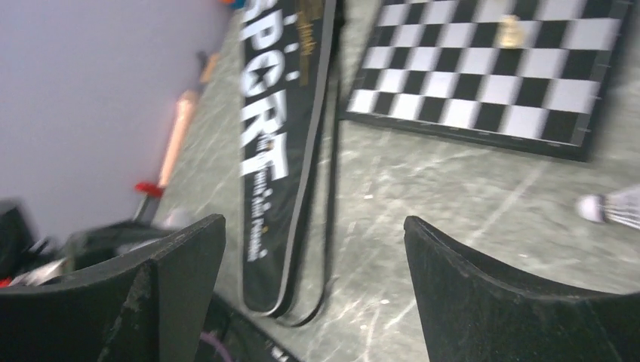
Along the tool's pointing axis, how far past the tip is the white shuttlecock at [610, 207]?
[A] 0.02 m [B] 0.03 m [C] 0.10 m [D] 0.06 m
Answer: [C]
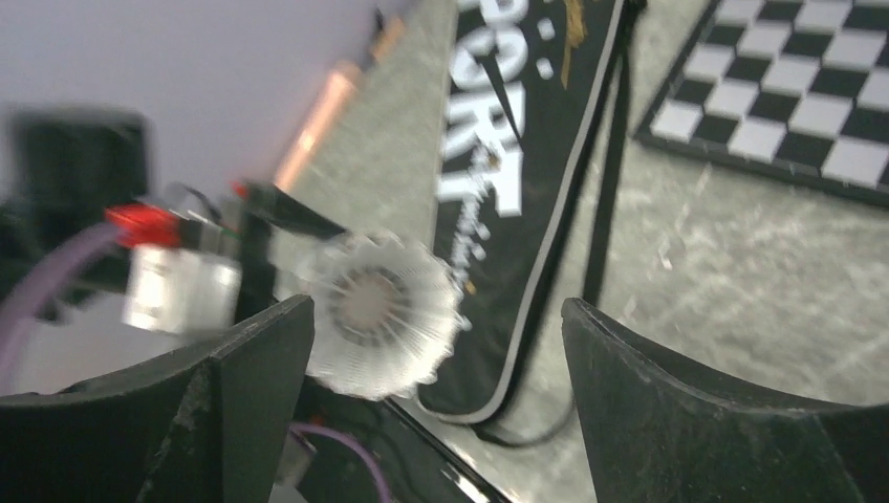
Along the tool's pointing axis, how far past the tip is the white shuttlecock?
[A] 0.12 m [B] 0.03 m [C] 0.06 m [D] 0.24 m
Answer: [B]
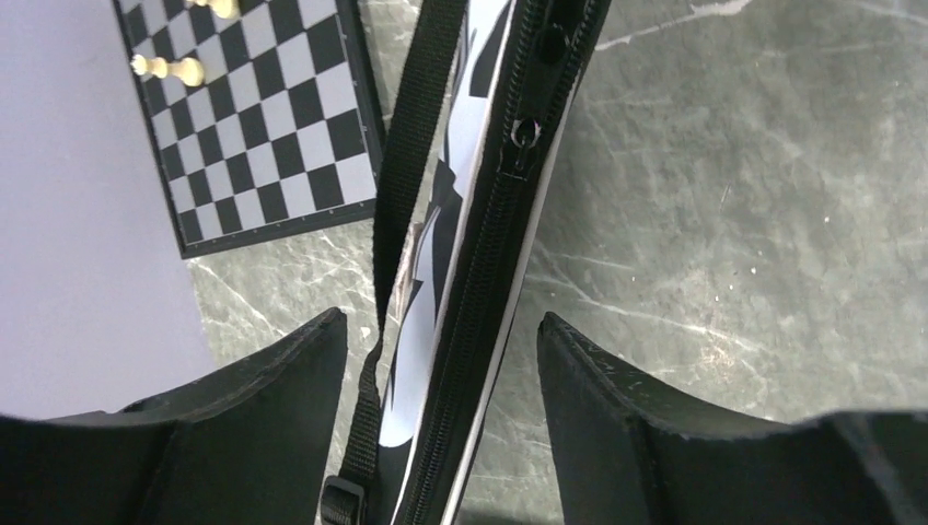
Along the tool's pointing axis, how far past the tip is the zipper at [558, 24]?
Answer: 0.03 m
